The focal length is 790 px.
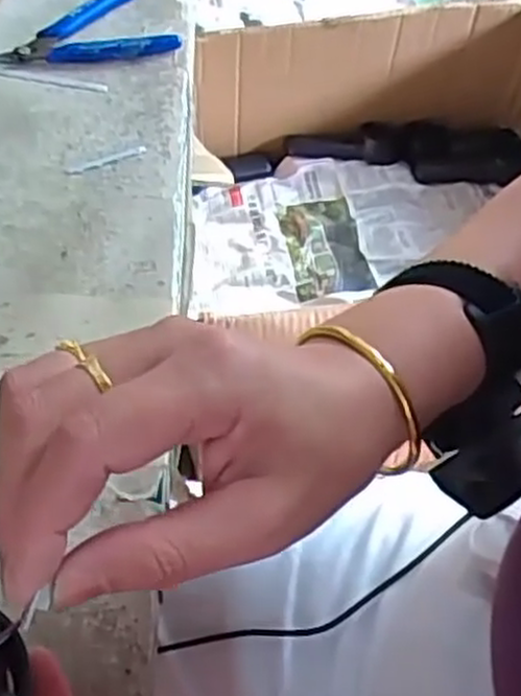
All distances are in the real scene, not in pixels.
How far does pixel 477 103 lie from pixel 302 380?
878 mm

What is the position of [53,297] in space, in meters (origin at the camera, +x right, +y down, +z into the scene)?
(-0.112, -0.028, 0.421)

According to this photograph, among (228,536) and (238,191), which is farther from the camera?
(238,191)

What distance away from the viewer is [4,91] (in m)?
0.516

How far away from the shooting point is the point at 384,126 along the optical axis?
1.063m

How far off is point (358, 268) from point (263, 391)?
0.712m

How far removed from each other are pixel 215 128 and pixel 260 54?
0.447 feet

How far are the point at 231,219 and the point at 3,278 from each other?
0.564 meters

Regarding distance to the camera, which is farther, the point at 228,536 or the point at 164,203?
the point at 164,203

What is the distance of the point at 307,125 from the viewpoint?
1.050m

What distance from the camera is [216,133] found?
1.037 m

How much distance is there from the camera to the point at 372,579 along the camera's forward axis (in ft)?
1.524

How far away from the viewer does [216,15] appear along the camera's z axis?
3.806 ft

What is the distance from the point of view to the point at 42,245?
0.443 m

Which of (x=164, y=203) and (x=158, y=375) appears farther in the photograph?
(x=164, y=203)

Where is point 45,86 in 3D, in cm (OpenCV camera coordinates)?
(-14.6, -17.8, 52.2)

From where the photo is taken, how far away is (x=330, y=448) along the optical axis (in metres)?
0.255

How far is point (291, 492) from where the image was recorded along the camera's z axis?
0.241m

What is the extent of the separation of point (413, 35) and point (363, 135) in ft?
0.517

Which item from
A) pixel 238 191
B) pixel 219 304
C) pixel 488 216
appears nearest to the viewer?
pixel 488 216

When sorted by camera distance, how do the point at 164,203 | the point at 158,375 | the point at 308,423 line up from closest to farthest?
the point at 158,375 → the point at 308,423 → the point at 164,203

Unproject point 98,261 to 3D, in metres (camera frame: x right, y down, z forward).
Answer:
(-0.091, -0.048, 0.436)

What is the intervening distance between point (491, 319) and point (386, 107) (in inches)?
30.61
